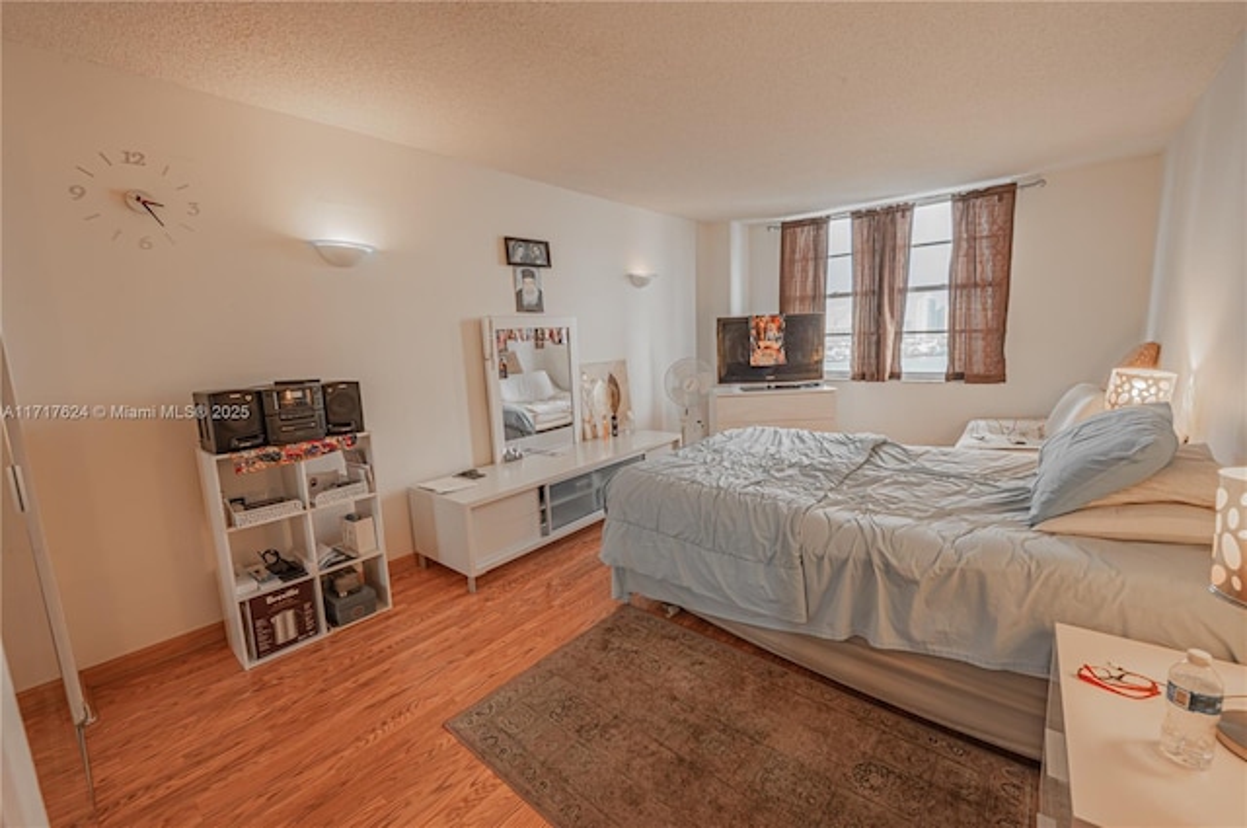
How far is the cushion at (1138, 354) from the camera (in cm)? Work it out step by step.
Opposite edges: (1118, 363), (1158, 363)
True size ≈ 25.1 cm
Size in the image = 1158 − 1118 = 40 px
Focal length ≈ 530 px
Depth = focal length × true size ÷ size in the image = 530 × 25.1 ÷ 40 = 332.6 cm
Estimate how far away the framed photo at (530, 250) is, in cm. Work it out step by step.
Opposite edges: (504, 251), (550, 253)
True size ≈ 33.3 cm
Size in the image = √((550 − 504)² + (253 − 251)²) = 46 px
Depth = focal length × true size ÷ size in the image = 530 × 33.3 ÷ 46 = 383.7 cm
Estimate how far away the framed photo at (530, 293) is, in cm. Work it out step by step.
Opposite edges: (527, 267), (529, 313)
True size ≈ 33.8 cm
Size in the image = √((529 − 527)² + (313 − 267)²) = 46 px
Depth = focal length × true size ÷ size in the image = 530 × 33.8 ÷ 46 = 389.4 cm
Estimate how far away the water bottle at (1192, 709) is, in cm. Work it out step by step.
Opposite edges: (1200, 650), (1186, 768)
True size ≈ 22.7 cm
Size in the image = √((1200 − 1186)² + (768 − 650)²) = 119 px
Depth = focal length × true size ÷ size in the image = 530 × 22.7 ÷ 119 = 101.1 cm
